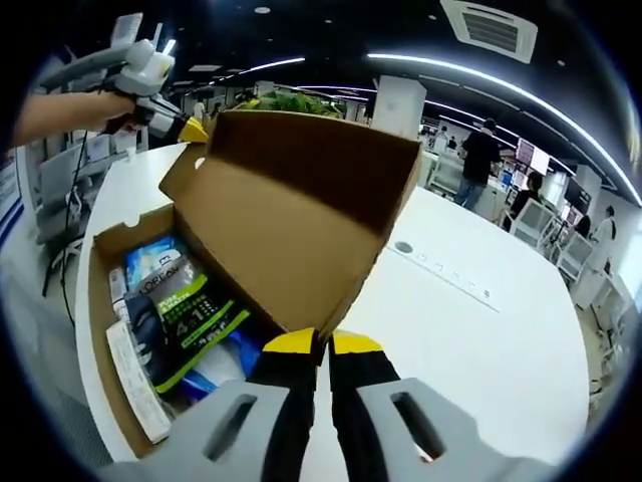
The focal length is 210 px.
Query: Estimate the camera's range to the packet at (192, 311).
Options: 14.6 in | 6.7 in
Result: 6.7 in
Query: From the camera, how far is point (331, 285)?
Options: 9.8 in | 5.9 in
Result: 5.9 in
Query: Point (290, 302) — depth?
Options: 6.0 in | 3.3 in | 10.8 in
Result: 6.0 in
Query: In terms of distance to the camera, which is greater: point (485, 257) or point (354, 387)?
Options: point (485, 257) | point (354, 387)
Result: point (485, 257)
